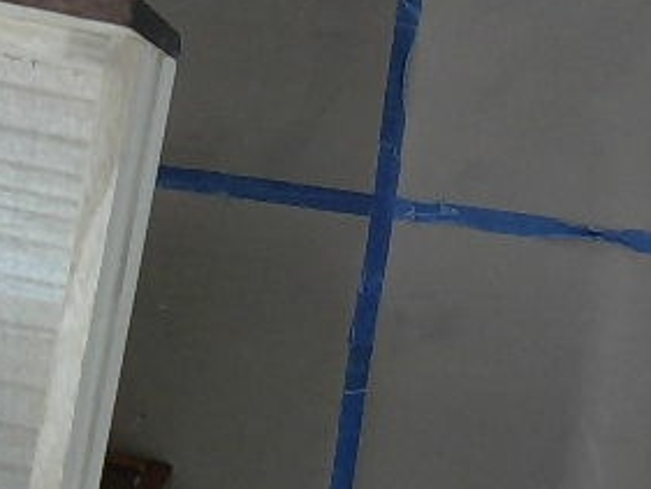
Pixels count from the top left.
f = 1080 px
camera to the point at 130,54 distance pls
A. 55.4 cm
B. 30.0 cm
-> B
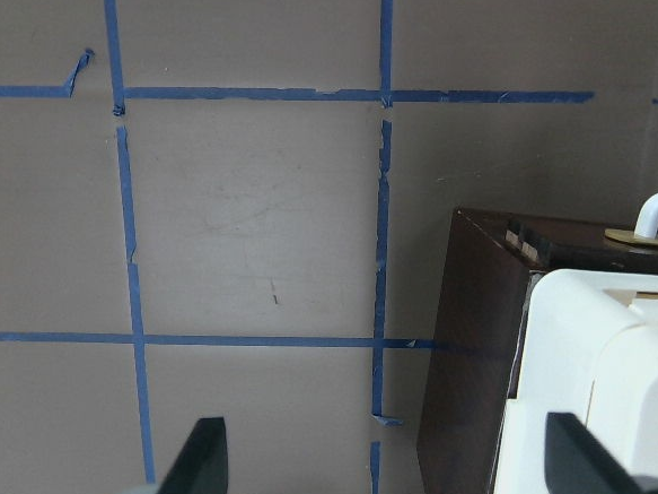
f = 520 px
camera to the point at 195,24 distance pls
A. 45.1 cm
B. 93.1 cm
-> A
